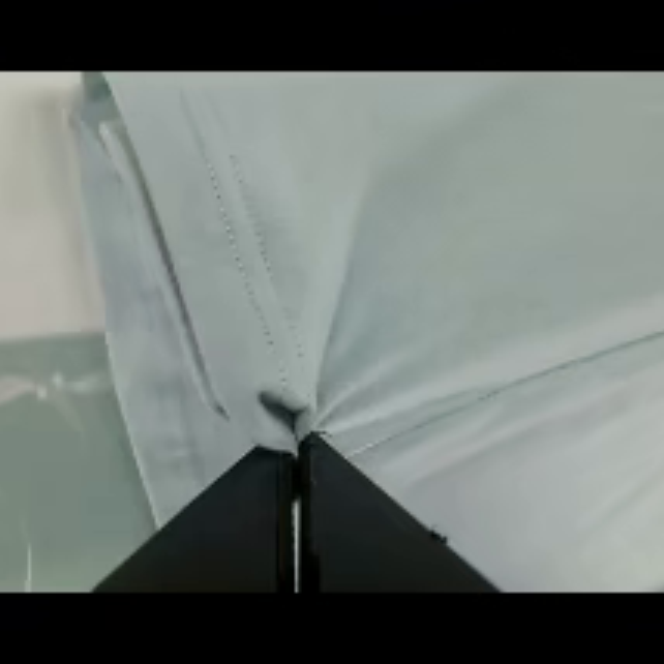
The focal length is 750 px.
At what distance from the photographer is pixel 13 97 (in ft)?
0.675

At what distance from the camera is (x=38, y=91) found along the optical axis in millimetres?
207

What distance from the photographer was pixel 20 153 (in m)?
0.211

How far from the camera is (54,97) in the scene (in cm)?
20.8

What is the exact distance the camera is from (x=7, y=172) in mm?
212
